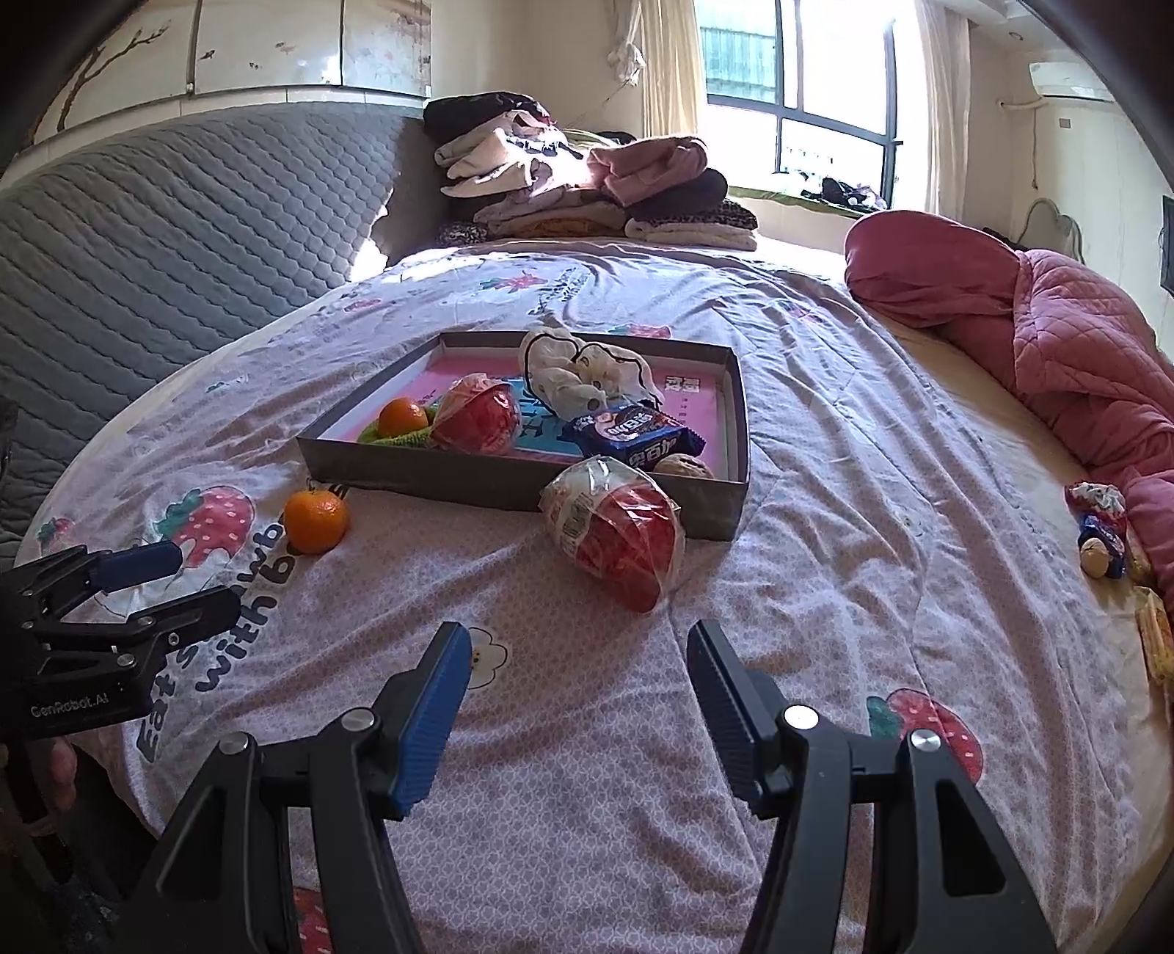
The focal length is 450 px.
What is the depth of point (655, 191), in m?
1.006
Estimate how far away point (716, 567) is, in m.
0.219
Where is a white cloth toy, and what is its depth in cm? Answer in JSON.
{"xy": [580, 365], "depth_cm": 31.9}
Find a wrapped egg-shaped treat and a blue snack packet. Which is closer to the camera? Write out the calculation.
Wrapped egg-shaped treat: pixel (611, 530), depth: about 18.3 cm
Blue snack packet: pixel (635, 434), depth: about 26.1 cm
Compare the depths: 18.3 < 26.1
Closer to the camera: wrapped egg-shaped treat
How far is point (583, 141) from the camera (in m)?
1.377
